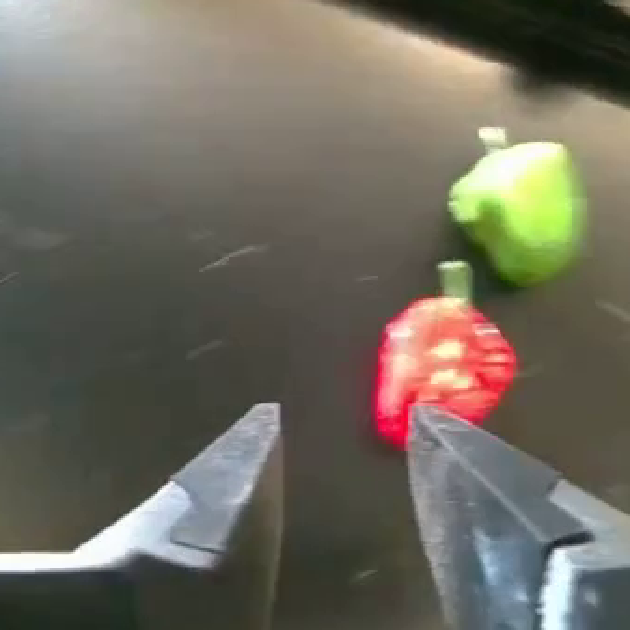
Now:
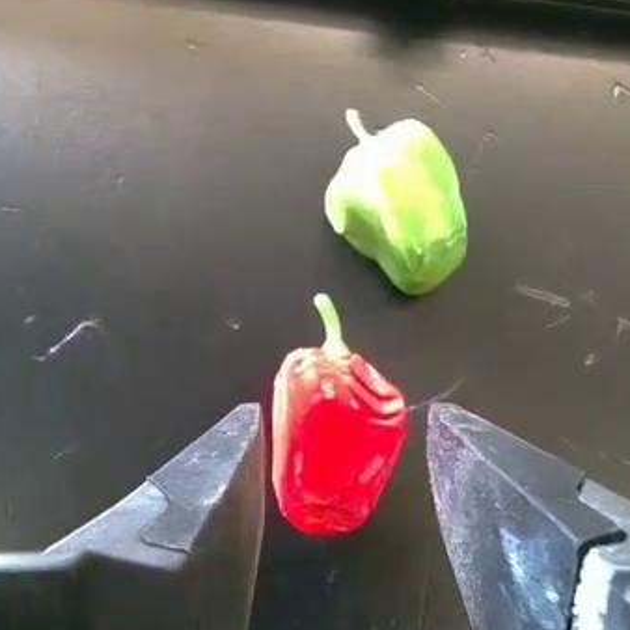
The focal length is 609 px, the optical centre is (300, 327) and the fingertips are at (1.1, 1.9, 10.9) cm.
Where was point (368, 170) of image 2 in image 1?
[499, 175]
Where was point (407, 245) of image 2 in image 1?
[527, 238]
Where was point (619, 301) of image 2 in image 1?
out of view
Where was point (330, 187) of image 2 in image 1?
[458, 184]
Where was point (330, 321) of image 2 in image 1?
[456, 284]
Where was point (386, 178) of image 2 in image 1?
[520, 181]
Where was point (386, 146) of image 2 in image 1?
[521, 157]
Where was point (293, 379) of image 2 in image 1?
[414, 323]
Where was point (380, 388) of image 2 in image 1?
[492, 342]
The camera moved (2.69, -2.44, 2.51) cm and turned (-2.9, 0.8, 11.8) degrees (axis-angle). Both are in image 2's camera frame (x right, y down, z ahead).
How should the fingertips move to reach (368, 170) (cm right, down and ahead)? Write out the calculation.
Same point in image 1: (499, 175)
Lens distortion: small
Corrected for the turn = (499, 175) rotated by (2.9, -0.8, -11.8) degrees = (454, 105)
Parallax in x = 454 - 368 = 86 px
Pixels from centre = 454 - 300 = 154 px
Depth = (focal length × move right - pixels from centre × move ahead) / parallax = (609 × 2.69 - 154 × 2.51) / 86 = (1638.21 - 386.54) / 86 = 1251.67 / 86 = 14.6 cm
Right of the camera = (x - centre x) × depth / focal length = (368 - 300) × 14.6 / 609 = 1.6 cm
Down from the camera = (y - centre y) × depth / focal length = (170 - 327) × 14.6 / 609 = -3.8 cm
From the fingertips = (right, down, depth) - fingertips = (1.6, -3.8, 14.6) - (1.1, 1.9, 10.9) = (0.5, -5.7, 3.7) cm
Between the fingers? no
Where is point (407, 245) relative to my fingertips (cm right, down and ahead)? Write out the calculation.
Same point in image 1: (527, 238)
Lens distortion: small
Corrected for the turn = (527, 238) rotated by (2.9, -0.8, -11.8) degrees = (494, 163)
Parallax in x = 494 - 407 = 87 px
Pixels from centre = 494 - 300 = 194 px
Depth = (focal length × move right - pixels from centre × move ahead) / parallax = (609 × 2.69 - 194 × 2.51) / 87 = (1638.21 - 486.94) / 87 = 1151.27 / 87 = 13.2 cm
Right of the camera = (x - centre x) × depth / focal length = (407 - 300) × 13.2 / 609 = 2.3 cm
Down from the camera = (y - centre y) × depth / focal length = (245 - 327) × 13.2 / 609 = -1.8 cm
From the fingertips = (right, down, depth) - fingertips = (2.3, -1.8, 13.2) - (1.1, 1.9, 10.9) = (1.2, -3.7, 2.3) cm
Between the fingers? no
